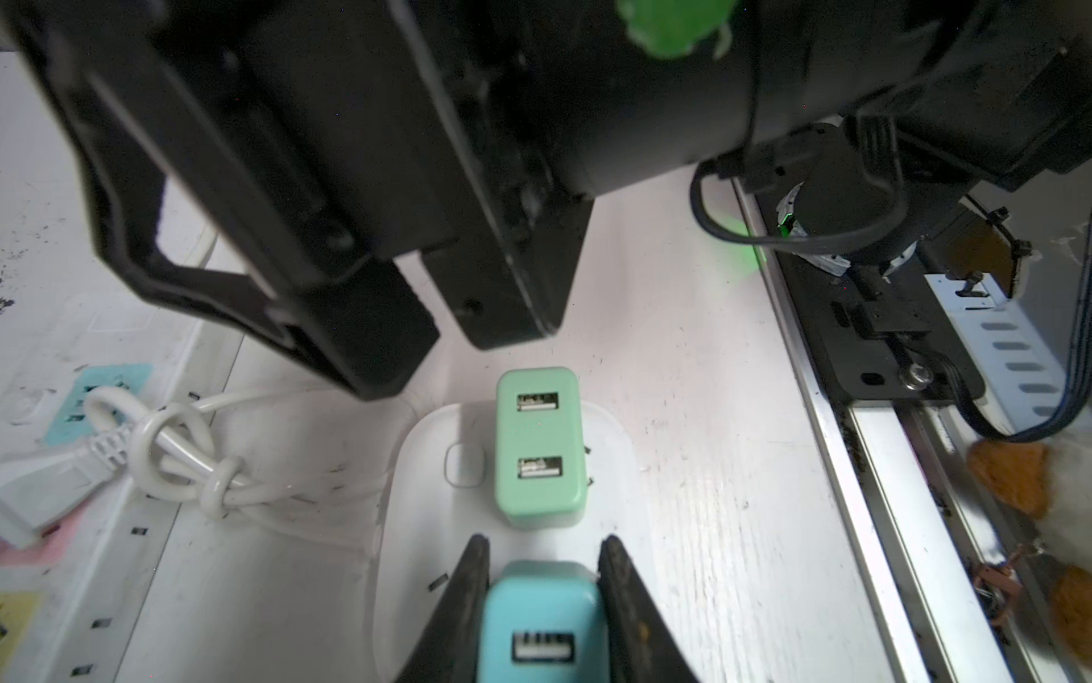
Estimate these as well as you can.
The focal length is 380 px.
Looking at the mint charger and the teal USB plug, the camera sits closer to the teal USB plug.
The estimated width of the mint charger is 2.6 cm.
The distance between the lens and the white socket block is 15.1 cm.
